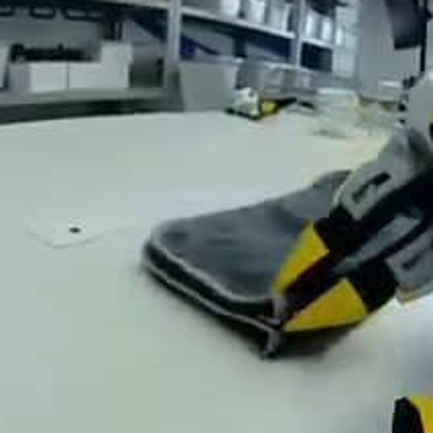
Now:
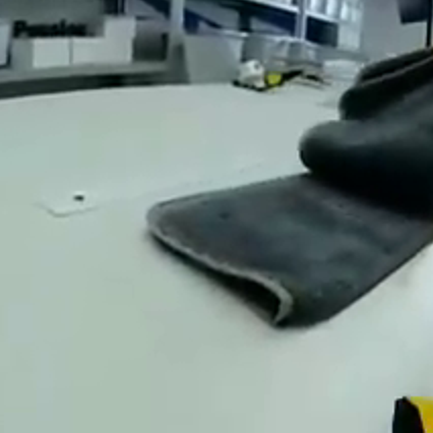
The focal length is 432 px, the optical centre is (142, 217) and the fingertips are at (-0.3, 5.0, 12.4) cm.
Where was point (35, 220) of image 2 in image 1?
[31, 248]
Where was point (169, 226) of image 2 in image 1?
[165, 248]
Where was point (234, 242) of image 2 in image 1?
[227, 272]
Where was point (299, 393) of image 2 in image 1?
[291, 415]
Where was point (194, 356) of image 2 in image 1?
[188, 382]
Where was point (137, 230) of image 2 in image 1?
[131, 262]
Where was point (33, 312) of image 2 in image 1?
[31, 339]
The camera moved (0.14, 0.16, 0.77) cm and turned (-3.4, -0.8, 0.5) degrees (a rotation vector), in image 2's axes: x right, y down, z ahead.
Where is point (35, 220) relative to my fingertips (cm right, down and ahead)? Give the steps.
Same point in image 1: (31, 248)
Lens distortion: small
With the camera's turn undone = (31, 248) rotated by (3.4, 0.8, -0.5) degrees = (38, 223)
Parallax in x = 38 - 35 = 3 px, too small to triangulate
Estimated depth ≈ 34.5 cm
Right of the camera ≈ -8.7 cm
Down from the camera ≈ 0.3 cm
Offset = (right, down, depth) - fingertips = (-8.7, 0.3, 34.5) - (-0.3, 5.0, 12.4) = (-8.4, -4.7, 22.1) cm
Would closing now pinch that exact spot? no
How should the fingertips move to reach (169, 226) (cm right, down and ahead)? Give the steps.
Same point in image 1: (165, 248)
Lens distortion: small
With the camera's turn undone = (165, 248) rotated by (3.4, 0.8, -0.5) degrees = (171, 222)
Parallax in y = 222 - 226 = -4 px, too small to triangulate
Estimated depth ≈ 31.8 cm
Right of the camera = (x - centre x) * depth / focal length = (169 - 142) * 31.8 / 432 = 2.0 cm
Down from the camera = (y - centre y) * depth / focal length = (226 - 217) * 31.8 / 432 = 0.7 cm
Offset = (right, down, depth) - fingertips = (2.0, 0.7, 31.8) - (-0.3, 5.0, 12.4) = (2.3, -4.3, 19.4) cm
Would closing now pinch that exact spot? no
